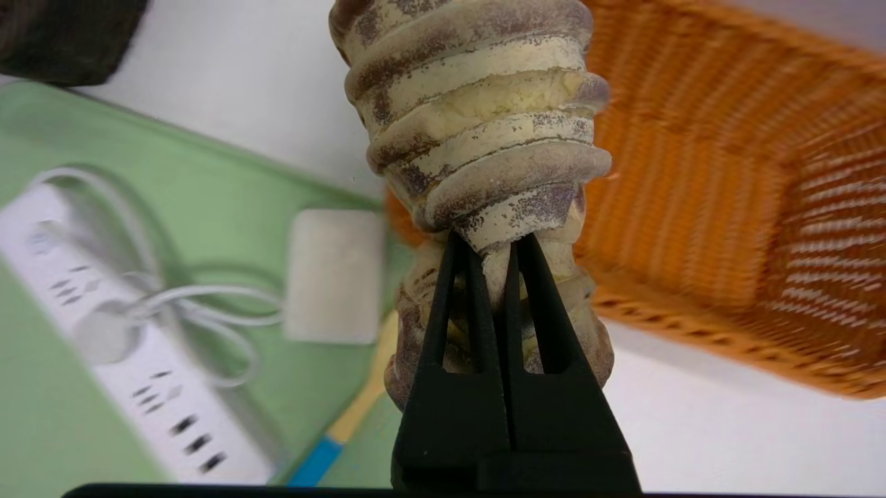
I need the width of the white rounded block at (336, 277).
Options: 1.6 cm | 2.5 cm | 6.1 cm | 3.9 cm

6.1 cm

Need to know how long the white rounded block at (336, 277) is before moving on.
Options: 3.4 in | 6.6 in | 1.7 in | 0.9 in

3.4 in

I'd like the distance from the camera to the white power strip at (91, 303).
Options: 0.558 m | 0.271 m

0.271 m

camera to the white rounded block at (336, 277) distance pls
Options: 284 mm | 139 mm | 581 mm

284 mm

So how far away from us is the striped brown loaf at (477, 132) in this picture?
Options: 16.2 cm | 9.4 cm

9.4 cm

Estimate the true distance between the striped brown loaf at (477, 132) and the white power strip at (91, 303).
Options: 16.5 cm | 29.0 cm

29.0 cm

